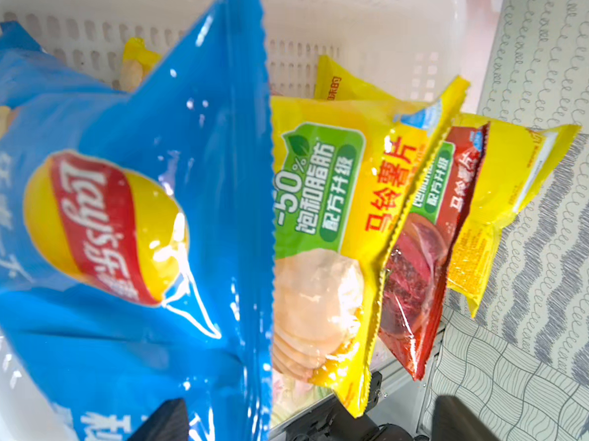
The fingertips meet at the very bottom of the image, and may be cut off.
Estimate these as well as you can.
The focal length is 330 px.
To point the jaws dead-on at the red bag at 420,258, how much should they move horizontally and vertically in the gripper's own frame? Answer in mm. 70 mm to the right, 24 mm down
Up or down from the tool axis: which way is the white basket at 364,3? up
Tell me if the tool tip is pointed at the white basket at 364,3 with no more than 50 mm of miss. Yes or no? no
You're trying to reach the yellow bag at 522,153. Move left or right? right
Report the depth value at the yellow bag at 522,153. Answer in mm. 255 mm
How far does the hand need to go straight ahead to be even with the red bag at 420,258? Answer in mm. 120 mm
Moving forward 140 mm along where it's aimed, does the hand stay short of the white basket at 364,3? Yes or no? yes
